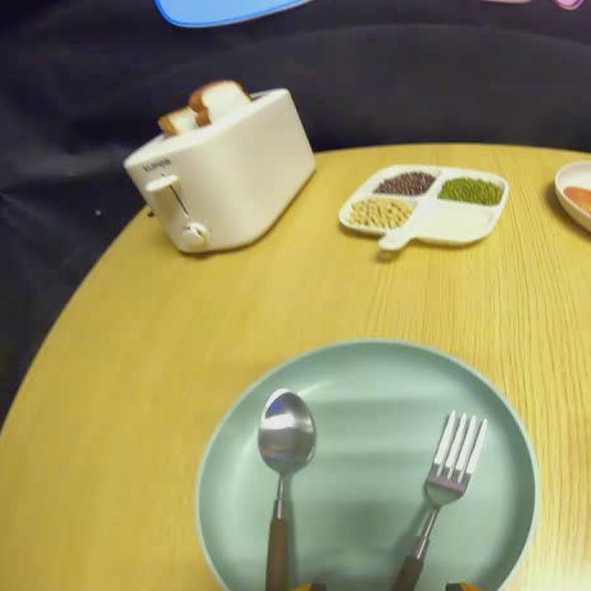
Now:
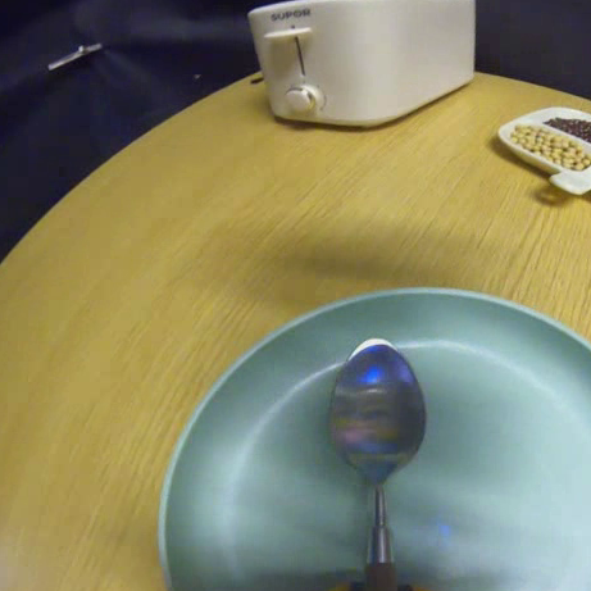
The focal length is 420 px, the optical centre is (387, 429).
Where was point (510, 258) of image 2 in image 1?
[367, 313]
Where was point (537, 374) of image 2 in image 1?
[399, 381]
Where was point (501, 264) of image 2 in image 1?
[362, 319]
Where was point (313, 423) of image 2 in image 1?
[272, 453]
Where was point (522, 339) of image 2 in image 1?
[379, 362]
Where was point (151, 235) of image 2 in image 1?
[126, 366]
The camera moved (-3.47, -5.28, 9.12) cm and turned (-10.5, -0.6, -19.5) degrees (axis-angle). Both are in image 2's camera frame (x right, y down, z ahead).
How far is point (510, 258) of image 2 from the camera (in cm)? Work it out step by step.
Same point in image 1: (367, 313)
Lens distortion: too large to triangulate
Depth ≈ 20.9 cm
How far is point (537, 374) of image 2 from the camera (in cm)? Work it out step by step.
Same point in image 1: (399, 381)
Lens distortion: too large to triangulate
Depth ≈ 17.3 cm
